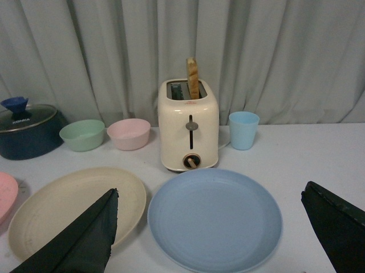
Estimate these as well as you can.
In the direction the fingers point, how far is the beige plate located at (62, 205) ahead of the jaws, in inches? Roughly 9.4 inches.
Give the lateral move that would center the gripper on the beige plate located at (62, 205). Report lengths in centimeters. About 24.2 centimeters to the left, I think.
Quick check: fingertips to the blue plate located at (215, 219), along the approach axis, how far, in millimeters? 202 millimeters from the fingertips.
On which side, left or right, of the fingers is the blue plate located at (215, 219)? The blue plate located at (215, 219)? right.
